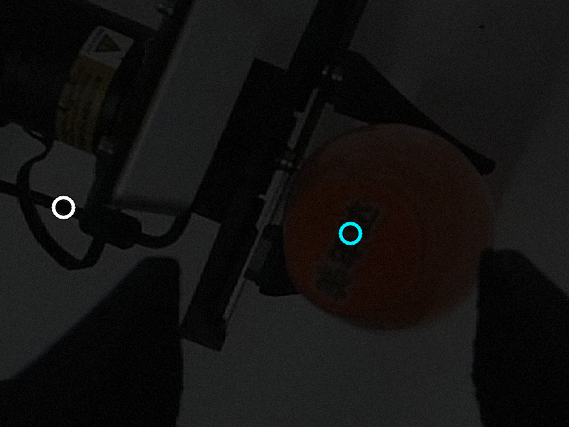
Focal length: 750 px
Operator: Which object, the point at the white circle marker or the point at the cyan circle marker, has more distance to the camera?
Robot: For the point at the white circle marker versus the point at the cyan circle marker, the deeper object is the point at the white circle marker.
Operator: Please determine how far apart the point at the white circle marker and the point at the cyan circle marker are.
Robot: A straight line from the point at the white circle marker to the point at the cyan circle marker would be 232 mm long.
